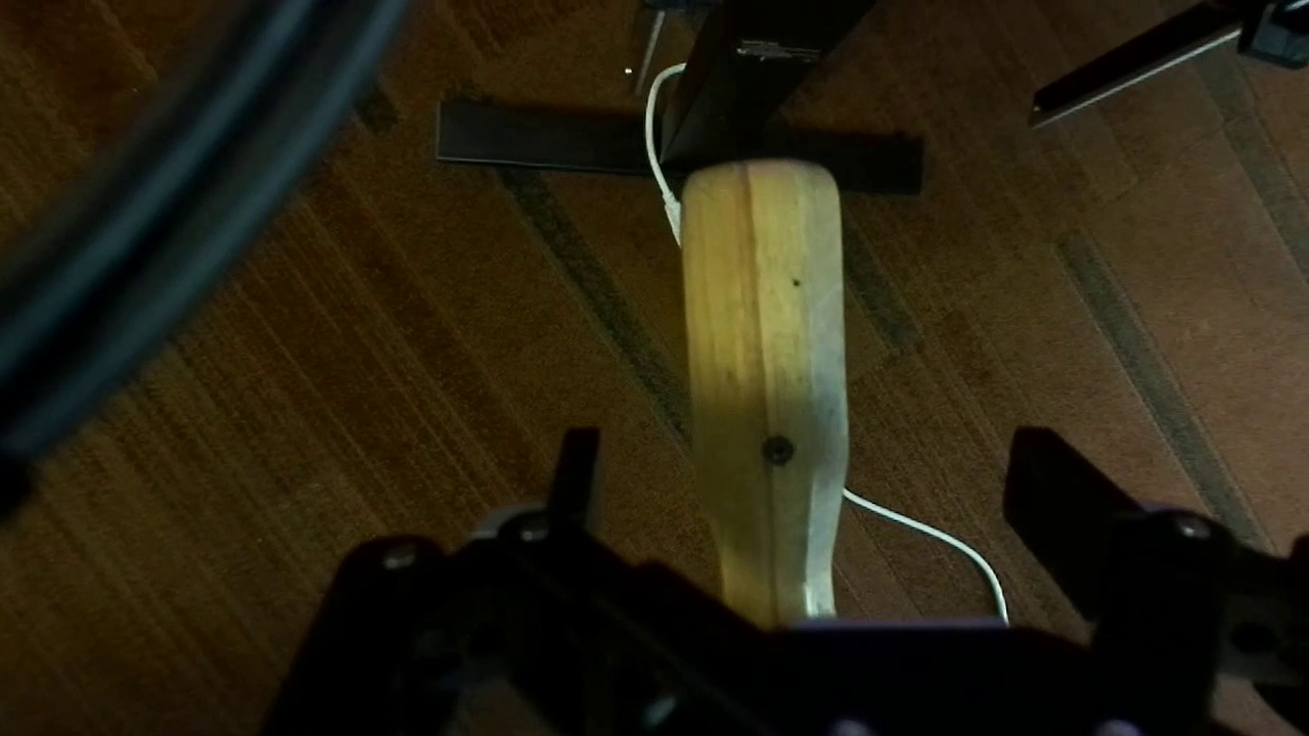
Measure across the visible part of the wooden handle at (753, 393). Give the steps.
Actual size ≈ 3.4 cm
Endpoints: (691, 396), (844, 391)
Size in pixels = √((844 − 691)² + (396 − 391)²) = 153 px
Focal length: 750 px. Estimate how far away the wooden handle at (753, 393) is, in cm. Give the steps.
Depth = focal length × actual size / size in pixels = 750 × 3.4 / 153 = 16.7 cm
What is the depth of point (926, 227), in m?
1.07
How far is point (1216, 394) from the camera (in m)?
1.14
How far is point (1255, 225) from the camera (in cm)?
113.7
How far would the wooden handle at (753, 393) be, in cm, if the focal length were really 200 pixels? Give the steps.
Depth = focal length × actual size / size in pixels = 200 × 3.4 / 153 = 4.4 cm
